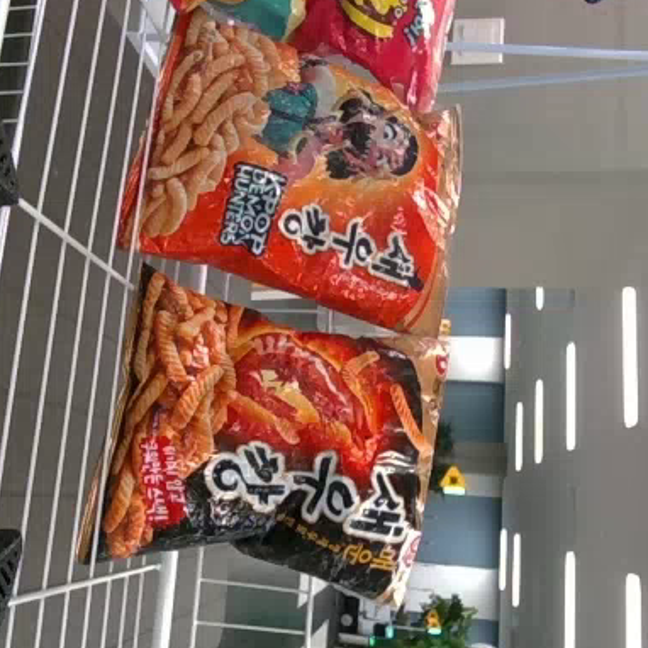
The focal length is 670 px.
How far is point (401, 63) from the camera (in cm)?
44.3
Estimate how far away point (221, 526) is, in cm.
37.7
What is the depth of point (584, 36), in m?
1.49
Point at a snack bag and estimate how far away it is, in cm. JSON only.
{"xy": [292, 177], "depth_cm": 40.4}
